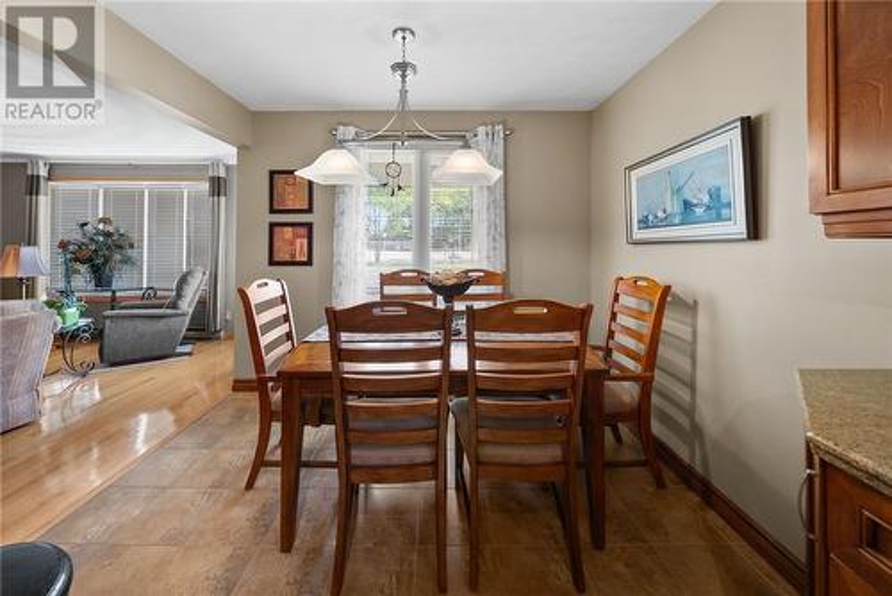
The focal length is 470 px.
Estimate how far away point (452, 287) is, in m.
2.443
